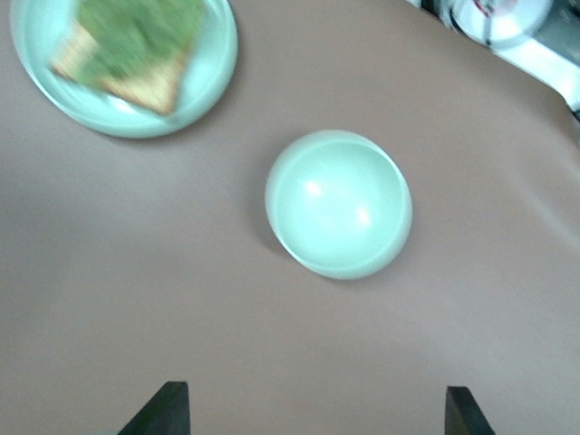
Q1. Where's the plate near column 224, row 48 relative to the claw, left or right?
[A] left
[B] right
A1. A

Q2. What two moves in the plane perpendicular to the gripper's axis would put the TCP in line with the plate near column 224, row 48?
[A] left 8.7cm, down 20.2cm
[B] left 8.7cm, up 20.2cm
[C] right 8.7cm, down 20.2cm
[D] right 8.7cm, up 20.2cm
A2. B

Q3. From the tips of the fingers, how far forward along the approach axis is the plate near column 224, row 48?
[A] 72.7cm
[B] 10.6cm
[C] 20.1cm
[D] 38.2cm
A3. C

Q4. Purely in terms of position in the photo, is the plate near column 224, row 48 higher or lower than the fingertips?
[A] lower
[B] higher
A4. B

